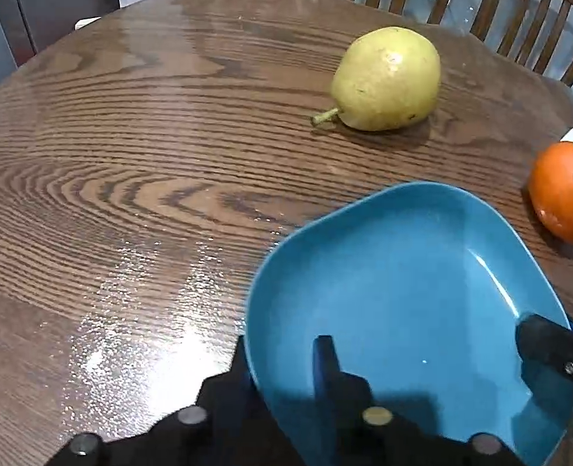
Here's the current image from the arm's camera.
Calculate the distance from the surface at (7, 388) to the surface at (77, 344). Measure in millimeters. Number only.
42
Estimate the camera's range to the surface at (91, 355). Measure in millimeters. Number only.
122
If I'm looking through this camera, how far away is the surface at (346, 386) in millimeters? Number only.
89
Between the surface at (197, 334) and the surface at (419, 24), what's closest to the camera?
surface at (197, 334)
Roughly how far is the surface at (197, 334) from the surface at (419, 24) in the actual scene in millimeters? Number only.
338
